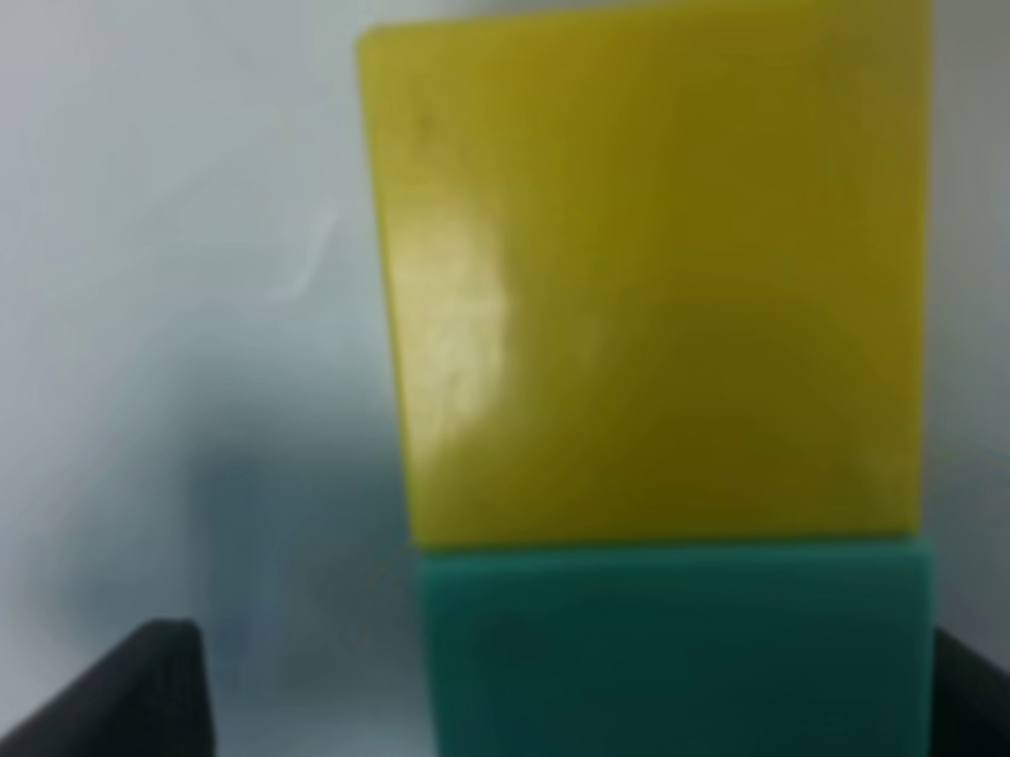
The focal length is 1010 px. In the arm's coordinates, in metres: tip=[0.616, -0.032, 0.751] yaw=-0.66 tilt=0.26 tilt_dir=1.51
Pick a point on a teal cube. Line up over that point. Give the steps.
Teal cube: at (675, 679)
Where the gripper would land: (509, 667)
Error right in the image ≈ 0.017 m
Error up in the image ≈ 0.012 m
Image right, in the arm's axes = (cos(yaw), sin(yaw)) = (cos(-0.66), sin(-0.66)) = (0.790, -0.613)
Image up, in the arm's axes = (-sin(yaw), cos(yaw)) = (0.613, 0.790)
Move = error right × image right + error up × image up = 0.017 × (0.790, -0.613) + 0.012 × (0.613, 0.790) = (0.021, -0.001) m
Goal = tip + move = (0.616, -0.032) + (0.021, -0.001) = (0.637, -0.033) m
Distance to move = √(0.021² + (-0.001)²) = 0.021 m
Lined up before the move (within 0.02 m)? 0.021 ≥ 0.02, so no
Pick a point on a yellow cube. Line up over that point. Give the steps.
Yellow cube: at (642, 285)
Where the gripper would land: (509, 667)
Error right in the image ≈ 0.014 m
Error up in the image ≈ 0.046 m
Image right, in the arm's axes = (cos(yaw), sin(yaw)) = (cos(-0.66), sin(-0.66)) = (0.790, -0.613)
Image up, in the arm's axes = (-sin(yaw), cos(yaw)) = (0.613, 0.790)
Move = error right × image right + error up × image up = 0.014 × (0.790, -0.613) + 0.046 × (0.613, 0.790) = (0.039, 0.028) m
Goal = tip + move = (0.616, -0.032) + (0.039, 0.028) = (0.655, -0.004) m
Distance to move = √(0.039² + 0.028²) = 0.048 m
Lined up before the move (within 0.02 m)? 0.048 ≥ 0.02, so no
